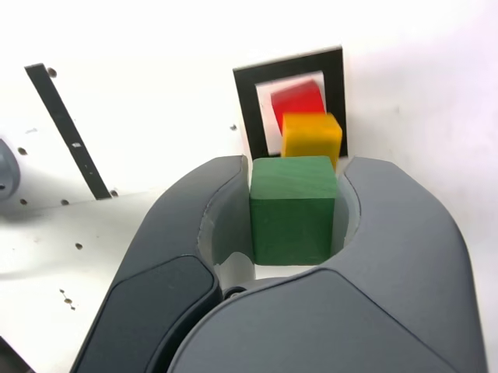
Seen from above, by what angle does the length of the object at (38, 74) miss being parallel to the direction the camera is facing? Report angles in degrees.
17 deg.
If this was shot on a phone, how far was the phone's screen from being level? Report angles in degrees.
30 deg.
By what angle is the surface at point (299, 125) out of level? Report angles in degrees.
85 deg.
